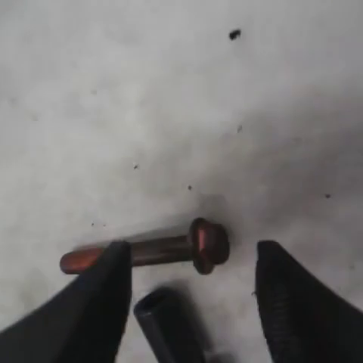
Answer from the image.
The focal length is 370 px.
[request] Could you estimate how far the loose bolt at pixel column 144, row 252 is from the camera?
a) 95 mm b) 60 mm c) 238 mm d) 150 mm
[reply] d
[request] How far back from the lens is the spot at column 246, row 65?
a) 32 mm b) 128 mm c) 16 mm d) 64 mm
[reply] b
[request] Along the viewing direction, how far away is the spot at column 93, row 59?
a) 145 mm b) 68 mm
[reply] a
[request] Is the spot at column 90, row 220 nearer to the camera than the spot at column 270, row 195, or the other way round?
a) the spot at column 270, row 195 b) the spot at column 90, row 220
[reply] a
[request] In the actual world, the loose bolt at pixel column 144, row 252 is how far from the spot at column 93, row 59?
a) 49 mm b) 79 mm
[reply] b
